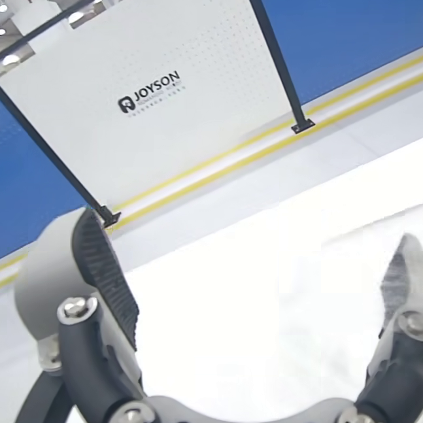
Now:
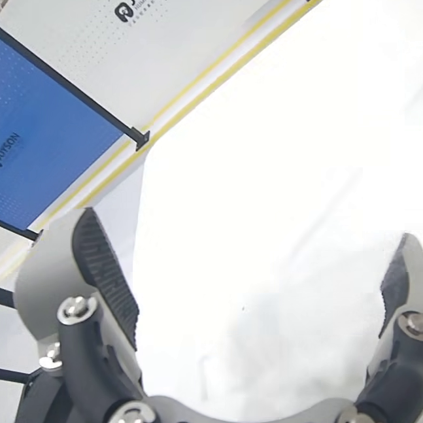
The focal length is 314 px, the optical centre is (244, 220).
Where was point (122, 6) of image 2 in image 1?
[126, 99]
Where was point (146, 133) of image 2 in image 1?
[116, 214]
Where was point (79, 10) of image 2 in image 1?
[85, 92]
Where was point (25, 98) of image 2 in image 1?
[4, 153]
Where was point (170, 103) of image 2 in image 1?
[150, 191]
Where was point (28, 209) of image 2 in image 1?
out of view
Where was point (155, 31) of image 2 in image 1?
[152, 126]
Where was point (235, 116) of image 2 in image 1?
[185, 300]
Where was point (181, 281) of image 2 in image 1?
out of view
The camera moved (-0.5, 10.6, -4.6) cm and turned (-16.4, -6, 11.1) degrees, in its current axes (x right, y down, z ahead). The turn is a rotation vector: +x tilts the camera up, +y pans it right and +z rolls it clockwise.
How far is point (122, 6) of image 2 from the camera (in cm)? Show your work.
In image 1: (126, 99)
Lens distortion: too large to triangulate
Depth ≈ 168.1 cm
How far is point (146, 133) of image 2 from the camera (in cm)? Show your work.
In image 1: (116, 214)
Lens distortion: small
With the camera's turn undone = (116, 214) rotated by (16.4, 6, -11.1) degrees = (142, 146)
Parallax in y = 146 − 133 = 13 px
Pixels from centre = 146 − 220 = -74 px
Depth = (focal length × move down − pixels from centre × move ahead) / parallax = (314 × 10.6 − (-74) × (-4.6)) / 13 = (3328.4 − 340.4) / 13 = 2988 / 13 = 229.8 cm
